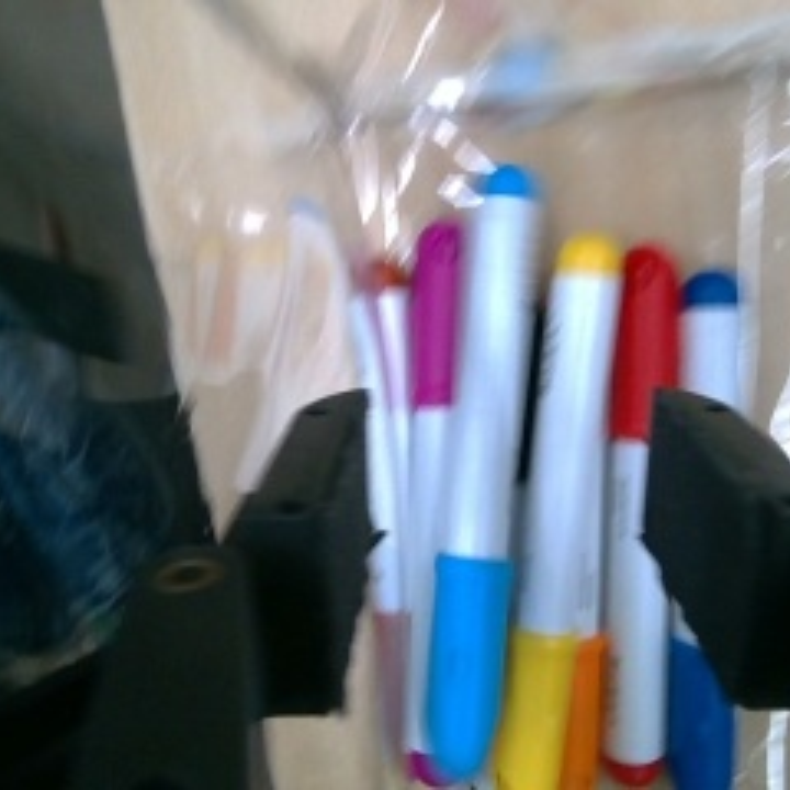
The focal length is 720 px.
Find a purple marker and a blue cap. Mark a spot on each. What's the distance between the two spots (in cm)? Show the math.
Purple marker: pixel (439, 238), depth ≈ 17.2 cm
Blue cap: pixel (475, 580), depth ≈ 16.3 cm
Gap across the image ≈ 8.0 cm
Depth gap = 17.2 − 16.3 = 0.9 cm
Total distance = √(gap across the image² + depth gap²) = √(8.0² + 0.9²) = 8.1 cm
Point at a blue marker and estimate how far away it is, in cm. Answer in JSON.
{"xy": [702, 729], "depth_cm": 17.2}
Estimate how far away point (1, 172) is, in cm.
26.8
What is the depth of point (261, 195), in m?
0.193
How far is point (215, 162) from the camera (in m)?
0.194
